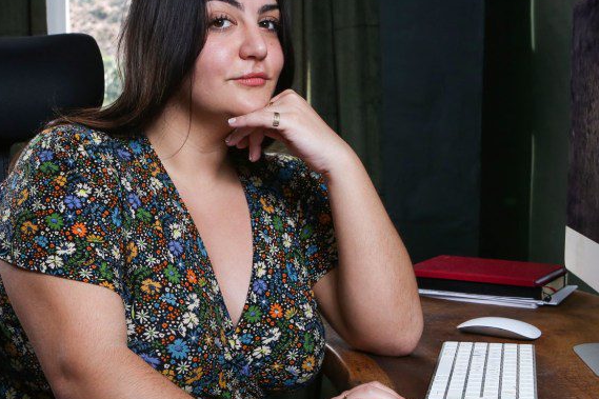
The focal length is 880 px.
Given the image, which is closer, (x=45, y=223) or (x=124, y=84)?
(x=45, y=223)

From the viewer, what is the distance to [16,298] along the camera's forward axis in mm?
1074

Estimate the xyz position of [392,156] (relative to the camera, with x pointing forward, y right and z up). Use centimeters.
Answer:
(284, 30, 14)

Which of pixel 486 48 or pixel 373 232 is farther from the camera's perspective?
pixel 486 48

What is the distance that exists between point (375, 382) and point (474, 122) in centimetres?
194

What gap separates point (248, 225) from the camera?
1359mm

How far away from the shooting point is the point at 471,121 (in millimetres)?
2857

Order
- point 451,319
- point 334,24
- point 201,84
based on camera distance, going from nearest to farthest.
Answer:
point 201,84 < point 451,319 < point 334,24

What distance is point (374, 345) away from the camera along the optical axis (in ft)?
4.44

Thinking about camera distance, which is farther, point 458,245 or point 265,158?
point 458,245

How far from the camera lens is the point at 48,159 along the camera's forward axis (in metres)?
1.12

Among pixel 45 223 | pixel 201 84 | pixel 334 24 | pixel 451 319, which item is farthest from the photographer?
pixel 334 24

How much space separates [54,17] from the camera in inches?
111

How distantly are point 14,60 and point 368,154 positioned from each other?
4.63 ft

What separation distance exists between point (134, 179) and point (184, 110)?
161mm

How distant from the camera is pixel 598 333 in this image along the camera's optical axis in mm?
1428

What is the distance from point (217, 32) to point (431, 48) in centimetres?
164

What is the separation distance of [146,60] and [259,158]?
10.7 inches

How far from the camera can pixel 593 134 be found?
1329mm

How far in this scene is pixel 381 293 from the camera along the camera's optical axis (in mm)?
1336

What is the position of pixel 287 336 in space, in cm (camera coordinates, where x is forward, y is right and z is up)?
(130, -2, -20)

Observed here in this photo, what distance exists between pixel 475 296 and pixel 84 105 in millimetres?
805

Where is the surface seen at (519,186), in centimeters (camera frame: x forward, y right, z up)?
(259, 65, 4)
